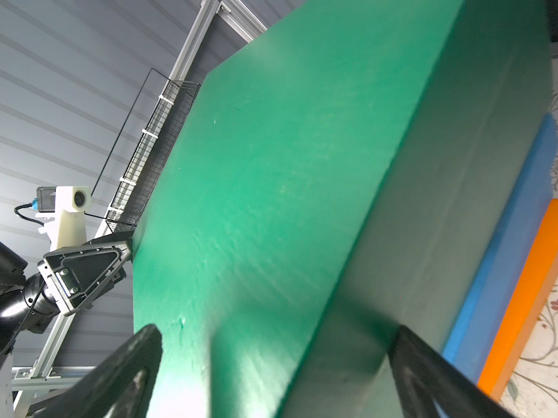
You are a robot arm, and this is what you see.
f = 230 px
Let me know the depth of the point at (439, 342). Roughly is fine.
0.13 meters.
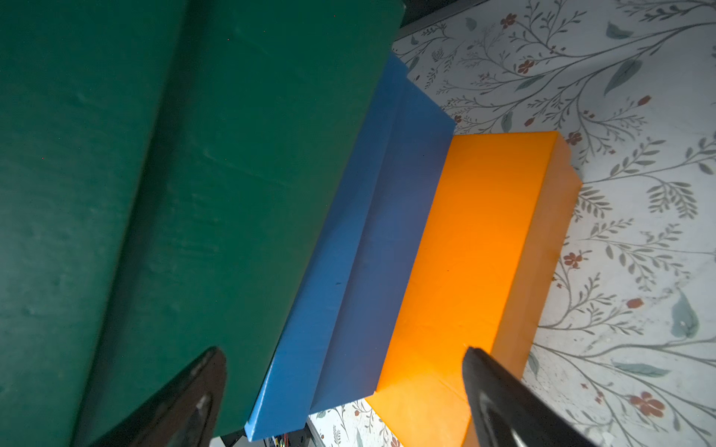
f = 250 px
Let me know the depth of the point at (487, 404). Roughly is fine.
0.09 meters.
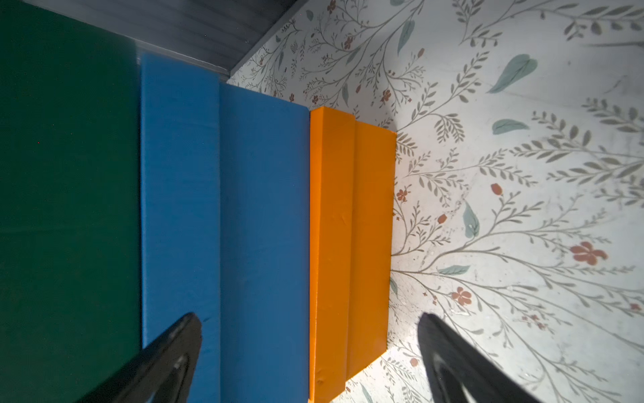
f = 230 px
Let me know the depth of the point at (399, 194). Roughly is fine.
0.26 meters.
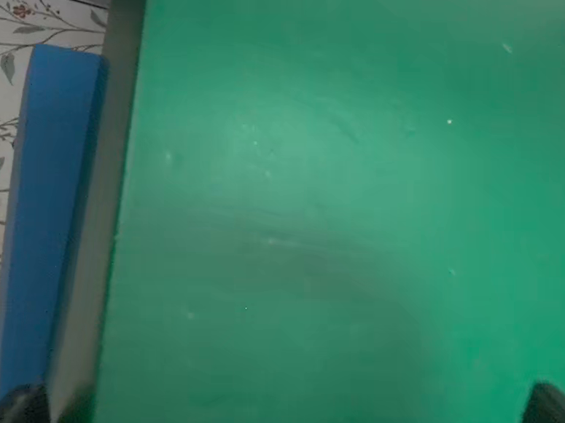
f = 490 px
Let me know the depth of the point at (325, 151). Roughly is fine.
0.13 meters.
